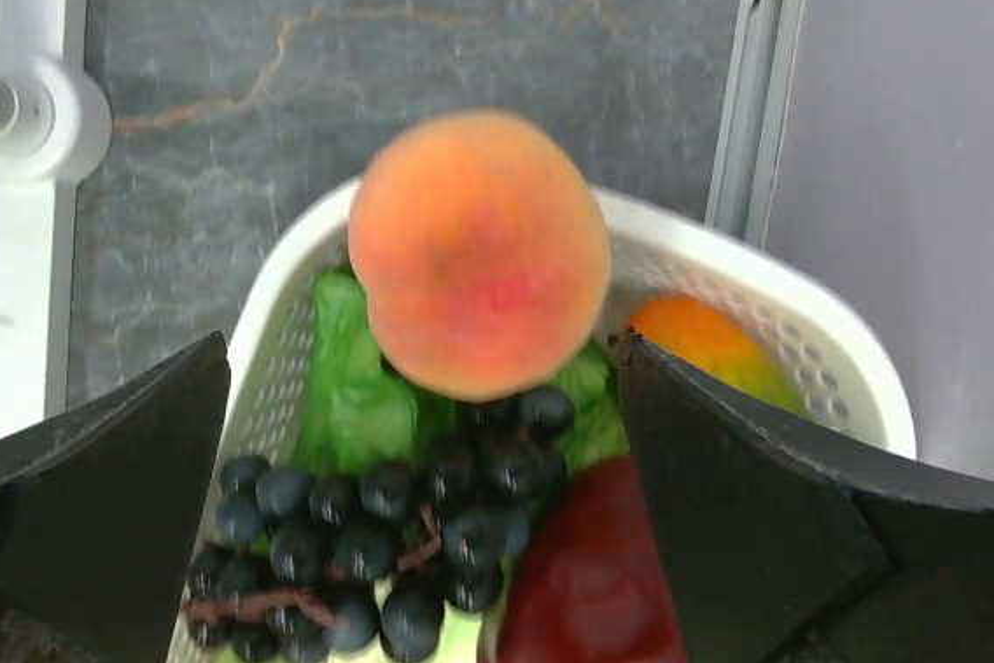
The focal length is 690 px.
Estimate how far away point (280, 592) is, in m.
0.197
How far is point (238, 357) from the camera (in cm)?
23.1
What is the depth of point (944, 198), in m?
0.243
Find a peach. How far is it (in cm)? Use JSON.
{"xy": [478, 233], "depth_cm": 16.6}
